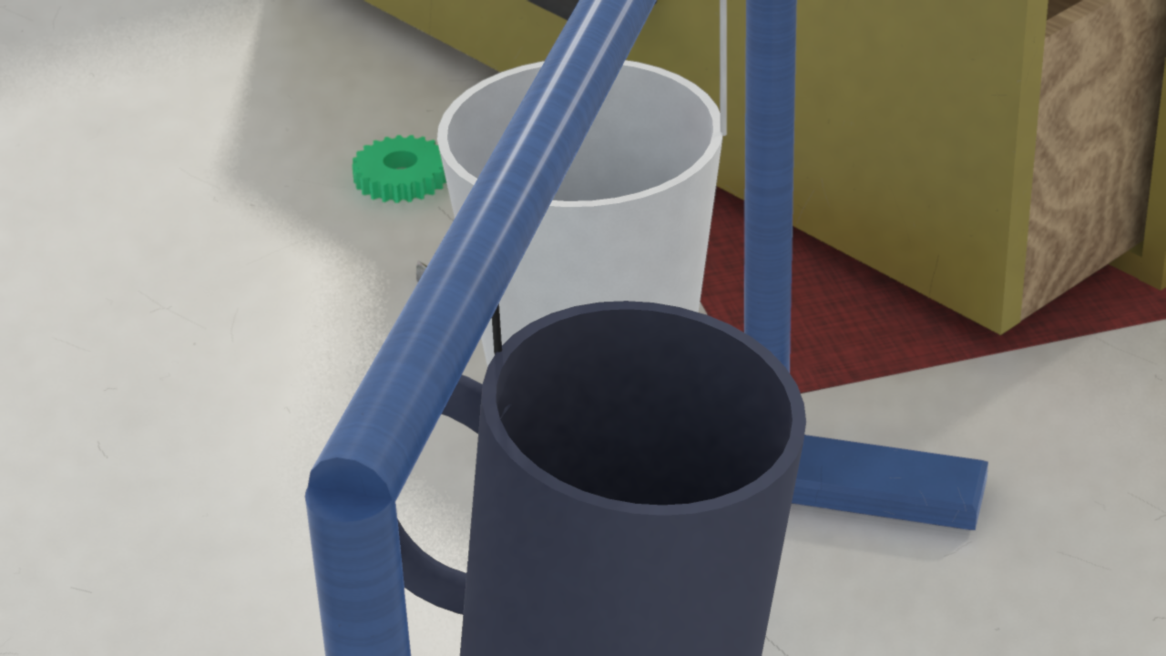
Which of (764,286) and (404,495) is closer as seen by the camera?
(764,286)

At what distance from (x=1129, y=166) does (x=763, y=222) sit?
21.0 cm

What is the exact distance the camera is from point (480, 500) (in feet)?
1.755

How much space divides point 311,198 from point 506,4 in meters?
0.126

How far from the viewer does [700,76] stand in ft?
3.396

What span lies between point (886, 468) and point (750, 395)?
0.358 metres

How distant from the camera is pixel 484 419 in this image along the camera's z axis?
0.524m

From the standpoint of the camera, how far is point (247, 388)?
3.201 ft

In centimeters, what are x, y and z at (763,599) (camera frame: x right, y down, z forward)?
(4.0, 5.9, 54.3)

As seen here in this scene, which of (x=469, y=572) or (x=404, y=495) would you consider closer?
(x=469, y=572)

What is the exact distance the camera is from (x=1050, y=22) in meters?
0.911

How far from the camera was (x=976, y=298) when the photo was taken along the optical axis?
0.967 m

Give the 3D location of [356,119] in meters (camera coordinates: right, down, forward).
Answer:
(-0.104, -0.096, 1.140)

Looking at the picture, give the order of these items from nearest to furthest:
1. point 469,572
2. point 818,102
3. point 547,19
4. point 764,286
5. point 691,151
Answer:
point 469,572, point 691,151, point 764,286, point 818,102, point 547,19

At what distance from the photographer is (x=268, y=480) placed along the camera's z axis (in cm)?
92.9

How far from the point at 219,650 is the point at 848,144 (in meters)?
0.322

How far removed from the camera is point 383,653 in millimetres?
468
